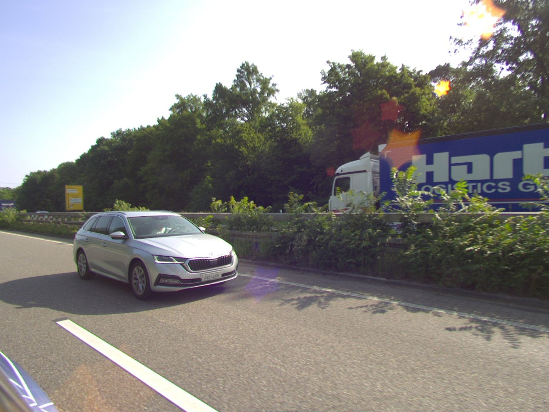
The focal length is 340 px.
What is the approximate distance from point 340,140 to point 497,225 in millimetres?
33500

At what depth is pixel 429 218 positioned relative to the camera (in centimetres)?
673

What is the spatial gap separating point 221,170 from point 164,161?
1798cm

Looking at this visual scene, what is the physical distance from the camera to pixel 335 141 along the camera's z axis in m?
37.7

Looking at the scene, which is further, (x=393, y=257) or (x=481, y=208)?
(x=393, y=257)

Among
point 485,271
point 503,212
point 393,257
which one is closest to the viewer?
point 485,271

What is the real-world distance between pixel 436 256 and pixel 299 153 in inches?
1660

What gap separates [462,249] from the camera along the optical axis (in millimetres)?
5744

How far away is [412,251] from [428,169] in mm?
9632

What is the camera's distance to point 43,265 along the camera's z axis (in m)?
9.53

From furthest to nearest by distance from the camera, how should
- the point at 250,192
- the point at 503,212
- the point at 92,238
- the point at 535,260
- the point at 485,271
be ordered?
the point at 250,192
the point at 92,238
the point at 503,212
the point at 485,271
the point at 535,260

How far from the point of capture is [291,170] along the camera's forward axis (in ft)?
157

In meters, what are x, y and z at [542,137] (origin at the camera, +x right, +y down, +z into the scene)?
(8.52, -2.11, 10.51)

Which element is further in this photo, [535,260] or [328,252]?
[328,252]

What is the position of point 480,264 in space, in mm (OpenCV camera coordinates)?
(3338, 920, 5409)

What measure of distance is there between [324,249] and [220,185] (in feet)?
148

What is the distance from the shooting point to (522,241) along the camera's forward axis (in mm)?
5098

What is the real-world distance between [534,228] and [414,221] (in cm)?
211

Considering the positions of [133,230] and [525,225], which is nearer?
[525,225]

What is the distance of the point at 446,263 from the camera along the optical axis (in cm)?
586

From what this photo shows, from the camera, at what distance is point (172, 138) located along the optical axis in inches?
2630

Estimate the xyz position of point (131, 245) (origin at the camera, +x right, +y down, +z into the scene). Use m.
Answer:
(-3.14, 0.85, 7.69)

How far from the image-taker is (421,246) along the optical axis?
6.25 meters
